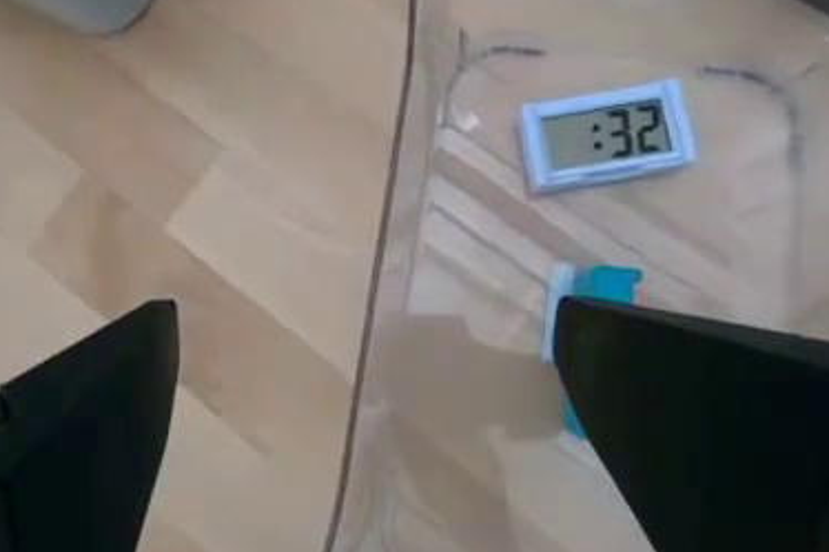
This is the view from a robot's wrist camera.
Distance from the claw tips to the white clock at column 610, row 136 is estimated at 21.7 centimeters.
